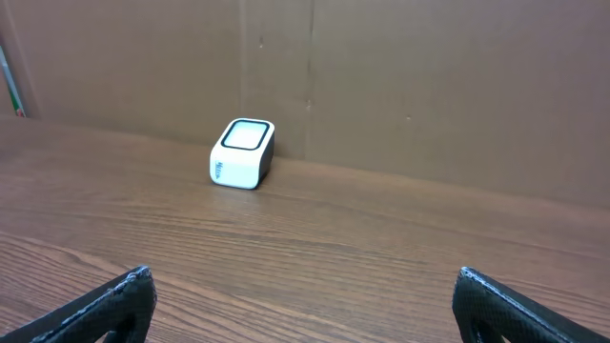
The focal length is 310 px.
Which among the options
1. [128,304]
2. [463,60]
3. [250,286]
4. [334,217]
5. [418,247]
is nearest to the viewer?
[128,304]

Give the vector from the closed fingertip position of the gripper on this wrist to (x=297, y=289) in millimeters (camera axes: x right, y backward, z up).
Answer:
(-5, -242, -95)

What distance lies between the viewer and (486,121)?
544 millimetres

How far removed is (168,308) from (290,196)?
0.258m

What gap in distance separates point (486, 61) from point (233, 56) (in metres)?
0.466

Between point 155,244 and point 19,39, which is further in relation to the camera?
point 19,39

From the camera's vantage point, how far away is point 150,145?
2.291 feet

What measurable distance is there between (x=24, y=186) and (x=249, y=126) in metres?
0.384

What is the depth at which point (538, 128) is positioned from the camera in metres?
0.524

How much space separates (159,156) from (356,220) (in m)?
0.434

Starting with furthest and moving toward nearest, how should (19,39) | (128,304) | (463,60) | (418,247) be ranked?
(19,39) → (463,60) → (418,247) → (128,304)

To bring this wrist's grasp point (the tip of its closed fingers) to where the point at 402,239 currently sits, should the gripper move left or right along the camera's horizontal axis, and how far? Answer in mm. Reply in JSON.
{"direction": "right", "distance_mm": 139}

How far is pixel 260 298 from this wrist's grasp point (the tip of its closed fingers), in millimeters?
252

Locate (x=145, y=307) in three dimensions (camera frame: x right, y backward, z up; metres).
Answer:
(-0.046, -0.089, -0.040)

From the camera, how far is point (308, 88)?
613 mm

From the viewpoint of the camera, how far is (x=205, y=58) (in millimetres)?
652

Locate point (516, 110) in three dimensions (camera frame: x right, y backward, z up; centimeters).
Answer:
(36.7, -52.5, 10.1)

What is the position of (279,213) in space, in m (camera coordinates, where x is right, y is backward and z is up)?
(-0.034, -0.470, -0.067)

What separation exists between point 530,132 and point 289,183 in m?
0.430

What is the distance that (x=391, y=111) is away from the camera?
584 millimetres

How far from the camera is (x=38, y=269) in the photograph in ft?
1.124

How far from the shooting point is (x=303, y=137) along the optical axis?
65.4cm

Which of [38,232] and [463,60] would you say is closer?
[38,232]

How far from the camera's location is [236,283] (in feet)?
1.114

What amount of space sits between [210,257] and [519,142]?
1.791 ft

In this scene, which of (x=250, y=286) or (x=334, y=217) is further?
(x=334, y=217)

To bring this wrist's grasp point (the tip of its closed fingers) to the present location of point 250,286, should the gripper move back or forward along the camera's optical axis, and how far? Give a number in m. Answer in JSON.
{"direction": "forward", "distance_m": 0.241}
